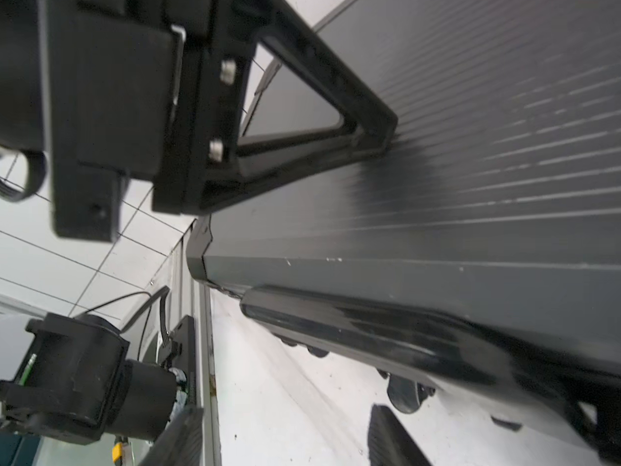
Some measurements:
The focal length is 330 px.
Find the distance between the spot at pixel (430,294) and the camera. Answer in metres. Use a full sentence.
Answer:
The depth of the spot at pixel (430,294) is 0.101 m.
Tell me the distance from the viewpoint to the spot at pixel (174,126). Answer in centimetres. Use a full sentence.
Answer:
Relative to the camera, the spot at pixel (174,126) sits at a depth of 8.3 cm.
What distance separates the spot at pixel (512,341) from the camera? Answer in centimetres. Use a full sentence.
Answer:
Seen from the camera, the spot at pixel (512,341) lies at a depth of 8.6 cm.
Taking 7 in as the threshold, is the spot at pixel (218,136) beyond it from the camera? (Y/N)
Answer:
N
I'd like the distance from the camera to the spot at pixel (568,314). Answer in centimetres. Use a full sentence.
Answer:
Looking through the camera, the spot at pixel (568,314) is about 7.7 cm away.
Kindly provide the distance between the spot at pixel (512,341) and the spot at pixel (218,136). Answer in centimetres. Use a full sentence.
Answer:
Measured in 3D, the distance from the spot at pixel (512,341) to the spot at pixel (218,136) is 9.4 cm.
